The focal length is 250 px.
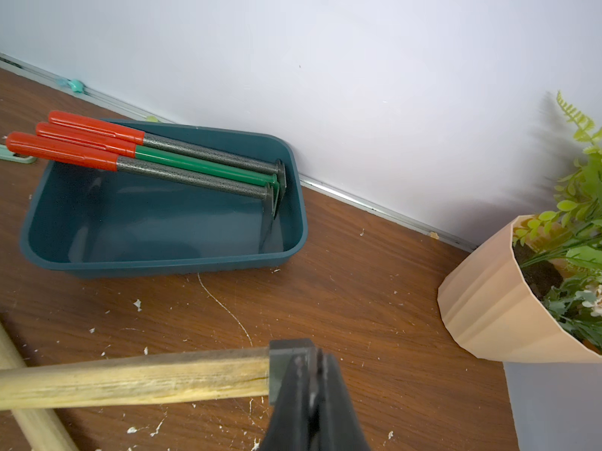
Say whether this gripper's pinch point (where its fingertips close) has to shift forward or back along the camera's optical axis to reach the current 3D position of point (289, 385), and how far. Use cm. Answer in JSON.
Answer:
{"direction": "back", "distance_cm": 1.8}

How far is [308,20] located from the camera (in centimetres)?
34.8

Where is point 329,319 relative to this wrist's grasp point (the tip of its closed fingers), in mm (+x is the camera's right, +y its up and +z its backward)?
(45, -92, -317)

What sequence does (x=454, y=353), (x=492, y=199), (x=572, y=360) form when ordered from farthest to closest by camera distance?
1. (x=492, y=199)
2. (x=454, y=353)
3. (x=572, y=360)

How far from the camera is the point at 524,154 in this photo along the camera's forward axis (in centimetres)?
40.0

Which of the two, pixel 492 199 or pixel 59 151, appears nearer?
pixel 59 151

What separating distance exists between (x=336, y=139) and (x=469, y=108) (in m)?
0.210

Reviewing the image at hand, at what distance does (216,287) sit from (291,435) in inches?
14.43

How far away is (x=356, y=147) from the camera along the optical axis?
1.558 feet

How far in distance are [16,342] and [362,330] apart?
1.518 ft

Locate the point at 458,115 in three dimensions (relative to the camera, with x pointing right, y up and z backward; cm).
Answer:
(24.2, 15.8, -38.4)

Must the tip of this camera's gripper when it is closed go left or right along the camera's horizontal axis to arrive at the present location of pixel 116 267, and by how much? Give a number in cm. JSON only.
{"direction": "left", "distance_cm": 22.9}

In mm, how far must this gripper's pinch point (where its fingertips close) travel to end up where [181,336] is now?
325

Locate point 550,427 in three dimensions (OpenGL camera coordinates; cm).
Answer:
(38.8, -29.4, -38.2)

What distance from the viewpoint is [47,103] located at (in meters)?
0.523

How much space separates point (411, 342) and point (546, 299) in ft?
0.640

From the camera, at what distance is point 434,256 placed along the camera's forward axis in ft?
1.734

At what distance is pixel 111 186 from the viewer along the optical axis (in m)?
0.444

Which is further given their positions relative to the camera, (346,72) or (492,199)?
(492,199)

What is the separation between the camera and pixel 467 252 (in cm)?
55.3

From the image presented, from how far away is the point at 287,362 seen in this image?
8.6 centimetres

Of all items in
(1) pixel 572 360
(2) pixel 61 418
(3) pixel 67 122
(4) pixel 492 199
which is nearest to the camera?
(2) pixel 61 418

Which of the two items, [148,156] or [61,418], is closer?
[61,418]

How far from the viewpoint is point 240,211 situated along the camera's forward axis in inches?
18.94

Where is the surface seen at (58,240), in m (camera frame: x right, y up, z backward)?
(-0.325, -0.019, -0.344)

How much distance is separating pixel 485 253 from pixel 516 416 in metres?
0.257

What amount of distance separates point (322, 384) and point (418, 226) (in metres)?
0.553
